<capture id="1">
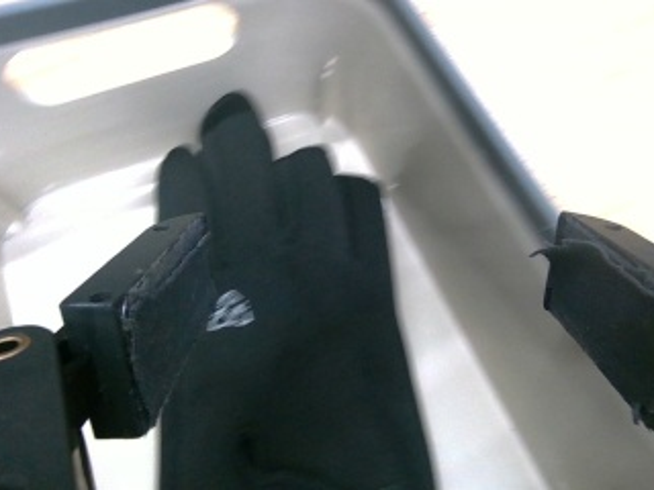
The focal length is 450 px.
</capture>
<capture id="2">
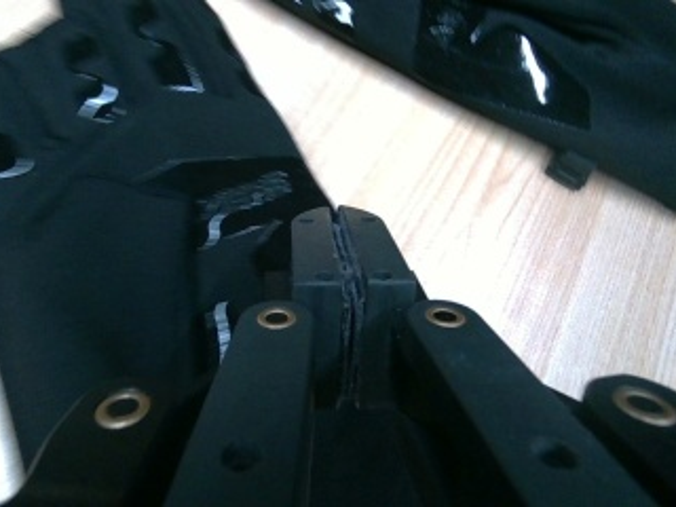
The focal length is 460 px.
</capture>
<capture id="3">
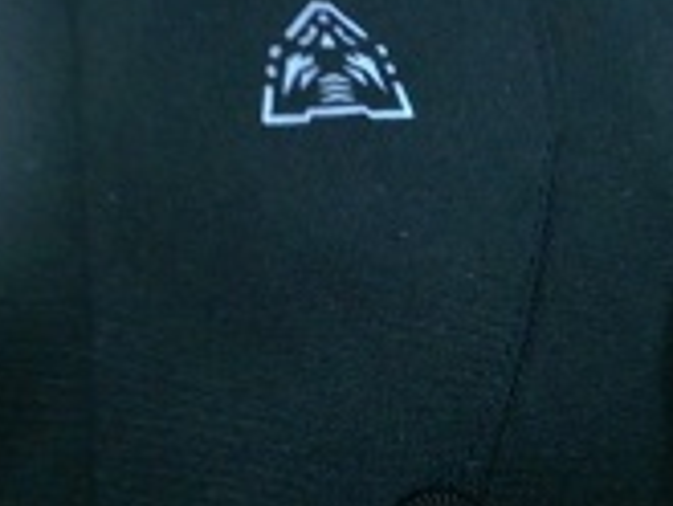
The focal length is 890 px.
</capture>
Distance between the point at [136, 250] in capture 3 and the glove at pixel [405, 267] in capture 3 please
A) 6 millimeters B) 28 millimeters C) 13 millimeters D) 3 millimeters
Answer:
B) 28 millimeters
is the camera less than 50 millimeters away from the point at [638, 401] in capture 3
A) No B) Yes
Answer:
A) No
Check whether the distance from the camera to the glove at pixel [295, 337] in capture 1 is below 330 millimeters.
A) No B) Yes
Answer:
B) Yes
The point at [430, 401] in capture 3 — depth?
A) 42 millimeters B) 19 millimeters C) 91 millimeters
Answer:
C) 91 millimeters
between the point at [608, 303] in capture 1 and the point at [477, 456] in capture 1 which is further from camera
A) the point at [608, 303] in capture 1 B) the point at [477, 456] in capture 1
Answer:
B) the point at [477, 456] in capture 1
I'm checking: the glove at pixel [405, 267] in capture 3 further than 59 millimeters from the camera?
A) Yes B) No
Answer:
A) Yes
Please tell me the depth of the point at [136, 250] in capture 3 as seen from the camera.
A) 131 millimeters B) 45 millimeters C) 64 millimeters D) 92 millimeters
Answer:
D) 92 millimeters
